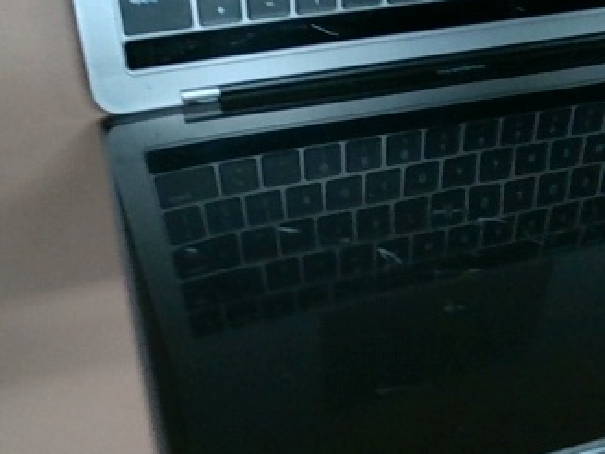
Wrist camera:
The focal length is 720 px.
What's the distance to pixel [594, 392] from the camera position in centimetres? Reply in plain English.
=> Pixel [594, 392] sits about 13.1 centimetres away.
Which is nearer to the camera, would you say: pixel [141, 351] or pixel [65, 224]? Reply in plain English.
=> Pixel [141, 351] is nearer the lens.
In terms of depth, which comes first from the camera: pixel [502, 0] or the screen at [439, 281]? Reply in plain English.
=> The screen at [439, 281] sits closer.
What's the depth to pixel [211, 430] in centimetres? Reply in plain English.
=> The camera is 12.5 centimetres from pixel [211, 430].
